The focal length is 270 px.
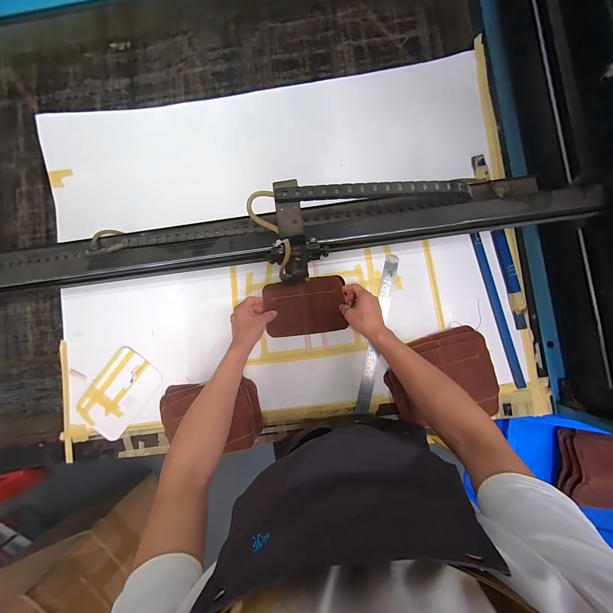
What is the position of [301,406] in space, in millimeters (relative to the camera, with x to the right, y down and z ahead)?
(-11, 233, 616)

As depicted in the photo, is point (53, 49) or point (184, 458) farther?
point (53, 49)

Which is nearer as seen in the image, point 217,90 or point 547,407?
point 547,407

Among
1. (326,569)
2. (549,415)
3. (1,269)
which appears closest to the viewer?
(326,569)

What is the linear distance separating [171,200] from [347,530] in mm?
766

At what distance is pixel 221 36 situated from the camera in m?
0.669

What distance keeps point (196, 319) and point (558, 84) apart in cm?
88.2

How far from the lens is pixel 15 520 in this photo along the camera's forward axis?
1203 mm

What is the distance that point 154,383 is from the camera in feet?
2.054

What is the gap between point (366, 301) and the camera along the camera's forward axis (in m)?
0.541

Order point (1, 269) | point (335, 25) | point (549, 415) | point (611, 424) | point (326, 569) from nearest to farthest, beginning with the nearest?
point (326, 569) → point (611, 424) → point (1, 269) → point (549, 415) → point (335, 25)

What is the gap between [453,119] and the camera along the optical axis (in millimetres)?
610

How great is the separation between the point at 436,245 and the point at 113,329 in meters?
0.789

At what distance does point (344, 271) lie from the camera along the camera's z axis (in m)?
0.634

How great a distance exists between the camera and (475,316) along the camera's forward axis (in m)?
0.600

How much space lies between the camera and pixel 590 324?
0.509m

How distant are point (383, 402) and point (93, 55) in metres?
1.103

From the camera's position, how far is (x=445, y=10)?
0.641 m

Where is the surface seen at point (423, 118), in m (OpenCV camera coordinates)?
(0.271, -0.436, 0.615)

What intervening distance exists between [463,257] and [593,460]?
67.4 centimetres

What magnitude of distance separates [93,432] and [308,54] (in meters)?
1.048

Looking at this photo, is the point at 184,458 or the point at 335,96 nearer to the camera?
the point at 184,458

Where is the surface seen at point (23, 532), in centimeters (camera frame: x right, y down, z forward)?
(-126.8, 101.1, 119.0)
